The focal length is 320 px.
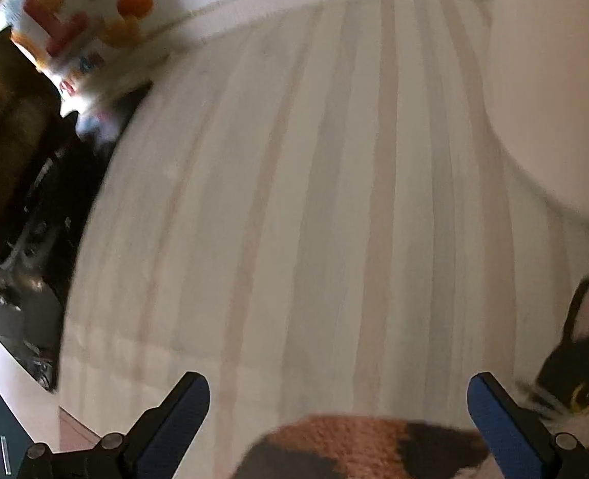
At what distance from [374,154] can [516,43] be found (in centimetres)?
10.6

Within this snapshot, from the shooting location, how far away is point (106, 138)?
339 millimetres

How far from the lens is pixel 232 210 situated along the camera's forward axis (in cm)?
20.3

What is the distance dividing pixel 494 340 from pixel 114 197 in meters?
0.322

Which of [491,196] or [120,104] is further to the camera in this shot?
[120,104]

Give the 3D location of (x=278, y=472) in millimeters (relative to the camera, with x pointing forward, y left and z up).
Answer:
(129, 12, -117)

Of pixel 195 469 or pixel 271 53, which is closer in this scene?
pixel 195 469

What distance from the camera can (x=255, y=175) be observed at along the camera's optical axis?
0.207 metres

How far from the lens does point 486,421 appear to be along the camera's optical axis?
0.235ft

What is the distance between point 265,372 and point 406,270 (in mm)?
89

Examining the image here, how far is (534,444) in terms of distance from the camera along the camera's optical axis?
48 mm

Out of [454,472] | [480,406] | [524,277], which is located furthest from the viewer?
[524,277]

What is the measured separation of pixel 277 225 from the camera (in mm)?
185

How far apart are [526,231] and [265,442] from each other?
17.5 centimetres

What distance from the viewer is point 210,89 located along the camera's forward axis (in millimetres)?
278

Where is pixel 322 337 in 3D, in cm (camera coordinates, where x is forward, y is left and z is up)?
(14.9, -1.4, -4.8)

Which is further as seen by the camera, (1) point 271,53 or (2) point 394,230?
(1) point 271,53

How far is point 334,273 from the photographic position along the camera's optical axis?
0.525 feet

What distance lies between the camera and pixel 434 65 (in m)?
0.193

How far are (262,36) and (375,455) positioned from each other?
37.3 cm

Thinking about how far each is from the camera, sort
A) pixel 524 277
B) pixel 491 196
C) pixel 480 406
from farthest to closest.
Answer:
pixel 491 196 → pixel 524 277 → pixel 480 406

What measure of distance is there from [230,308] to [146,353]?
0.076 metres

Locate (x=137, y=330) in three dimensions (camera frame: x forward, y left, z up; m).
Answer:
(0.199, 0.115, -0.060)
